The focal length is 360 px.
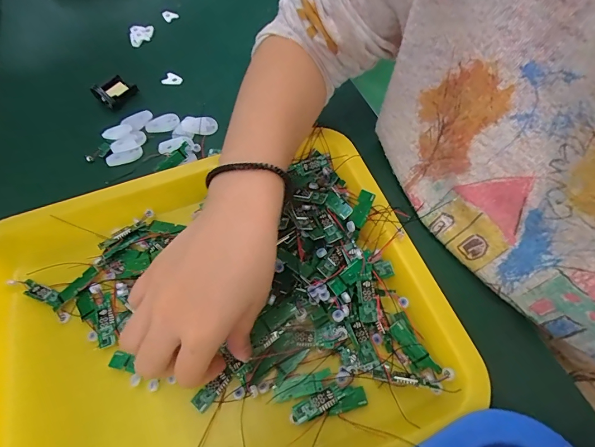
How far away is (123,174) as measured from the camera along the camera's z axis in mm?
359

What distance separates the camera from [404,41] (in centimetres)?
24.2

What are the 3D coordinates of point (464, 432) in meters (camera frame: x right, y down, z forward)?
(0.094, 0.117, 0.201)

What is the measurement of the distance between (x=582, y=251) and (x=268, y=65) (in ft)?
0.79

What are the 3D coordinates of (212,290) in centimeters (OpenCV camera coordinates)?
(-4.7, 3.7, 20.0)

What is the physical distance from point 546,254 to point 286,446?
0.20 metres

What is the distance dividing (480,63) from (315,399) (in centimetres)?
23.2

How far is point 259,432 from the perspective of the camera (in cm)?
23.4

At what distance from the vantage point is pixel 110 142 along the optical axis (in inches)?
14.79

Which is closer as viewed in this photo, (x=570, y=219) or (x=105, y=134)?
(x=570, y=219)

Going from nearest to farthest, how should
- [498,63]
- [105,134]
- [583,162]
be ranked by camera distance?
[583,162] → [498,63] → [105,134]

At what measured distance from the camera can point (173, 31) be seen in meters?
0.50

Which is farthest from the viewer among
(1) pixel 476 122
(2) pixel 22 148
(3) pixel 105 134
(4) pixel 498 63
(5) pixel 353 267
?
(2) pixel 22 148

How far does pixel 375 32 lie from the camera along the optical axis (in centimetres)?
26.2

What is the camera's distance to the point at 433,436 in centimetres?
20.2

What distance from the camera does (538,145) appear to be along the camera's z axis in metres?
0.20

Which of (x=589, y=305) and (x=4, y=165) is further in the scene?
(x=4, y=165)

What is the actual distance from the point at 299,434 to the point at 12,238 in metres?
0.28

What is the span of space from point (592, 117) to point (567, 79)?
0.084ft

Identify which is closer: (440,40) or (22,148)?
(440,40)

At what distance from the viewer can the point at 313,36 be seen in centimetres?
27.3

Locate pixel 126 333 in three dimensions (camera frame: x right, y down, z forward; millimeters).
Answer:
(-101, 65, 212)

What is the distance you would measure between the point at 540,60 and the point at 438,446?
21.5 cm
